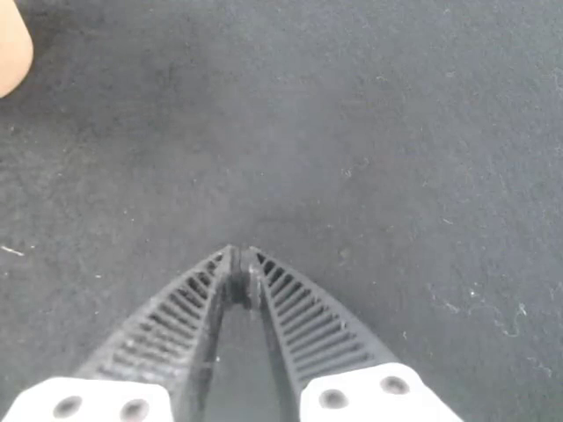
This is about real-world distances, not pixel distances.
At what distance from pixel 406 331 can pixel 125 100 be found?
0.496ft

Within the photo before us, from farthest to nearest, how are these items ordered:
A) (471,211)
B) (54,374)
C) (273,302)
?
(471,211)
(54,374)
(273,302)

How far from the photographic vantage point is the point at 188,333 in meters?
0.095

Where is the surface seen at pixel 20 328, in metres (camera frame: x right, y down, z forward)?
(-0.093, 0.044, 0.144)

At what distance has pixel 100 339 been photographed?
0.480 feet

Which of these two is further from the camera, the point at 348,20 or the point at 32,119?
the point at 348,20

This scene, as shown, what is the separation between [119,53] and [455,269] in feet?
0.568

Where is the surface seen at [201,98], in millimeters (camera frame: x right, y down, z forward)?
(-34, -48, 177)

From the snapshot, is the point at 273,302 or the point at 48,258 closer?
the point at 273,302

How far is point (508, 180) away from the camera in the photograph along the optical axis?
0.600ft

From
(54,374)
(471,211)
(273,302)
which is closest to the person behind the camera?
(273,302)

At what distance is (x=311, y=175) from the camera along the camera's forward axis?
173mm

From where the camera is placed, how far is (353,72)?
0.190m

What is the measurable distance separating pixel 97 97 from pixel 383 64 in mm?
131

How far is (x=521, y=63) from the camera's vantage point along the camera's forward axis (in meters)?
0.202

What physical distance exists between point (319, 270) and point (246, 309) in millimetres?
34

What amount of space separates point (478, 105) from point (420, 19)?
0.053 metres

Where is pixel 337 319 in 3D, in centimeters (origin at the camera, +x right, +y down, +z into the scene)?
(1.5, 2.8, 9.9)

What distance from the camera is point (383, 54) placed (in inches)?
7.65

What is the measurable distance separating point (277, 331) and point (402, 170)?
109 millimetres

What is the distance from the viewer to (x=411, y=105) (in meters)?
0.188

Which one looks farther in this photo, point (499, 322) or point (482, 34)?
point (482, 34)

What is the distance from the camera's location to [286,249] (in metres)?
0.163
